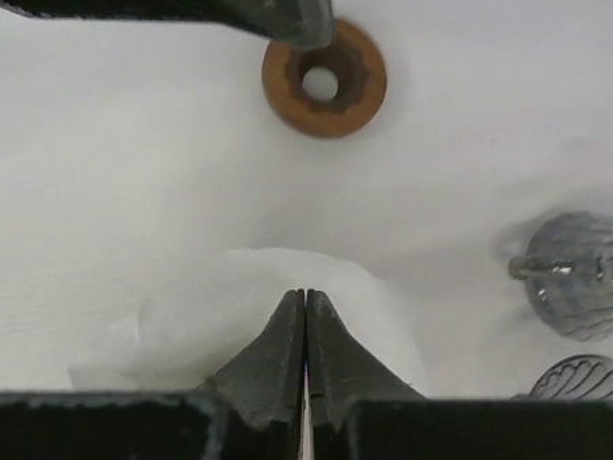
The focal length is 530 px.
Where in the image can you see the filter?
[184, 326]

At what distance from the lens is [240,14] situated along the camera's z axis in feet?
0.414

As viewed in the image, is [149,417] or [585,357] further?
[585,357]

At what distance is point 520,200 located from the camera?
461mm

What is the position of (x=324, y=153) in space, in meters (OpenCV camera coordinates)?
(0.014, -0.062, 0.432)

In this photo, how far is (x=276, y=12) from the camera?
12.2 cm

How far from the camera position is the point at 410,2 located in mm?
466

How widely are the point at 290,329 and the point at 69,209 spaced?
0.330 metres

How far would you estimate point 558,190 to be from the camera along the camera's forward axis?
18.47 inches

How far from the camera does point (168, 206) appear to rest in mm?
402

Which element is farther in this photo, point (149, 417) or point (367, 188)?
point (367, 188)

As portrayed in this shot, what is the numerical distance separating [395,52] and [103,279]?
302mm

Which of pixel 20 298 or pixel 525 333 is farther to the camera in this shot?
pixel 525 333

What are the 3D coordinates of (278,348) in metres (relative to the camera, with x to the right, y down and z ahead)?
(-0.005, 0.022, 0.098)

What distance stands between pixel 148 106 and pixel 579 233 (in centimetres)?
35.0

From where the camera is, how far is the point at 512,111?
0.471 metres

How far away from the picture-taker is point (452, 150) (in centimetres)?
45.4

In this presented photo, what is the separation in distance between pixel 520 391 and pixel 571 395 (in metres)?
0.045
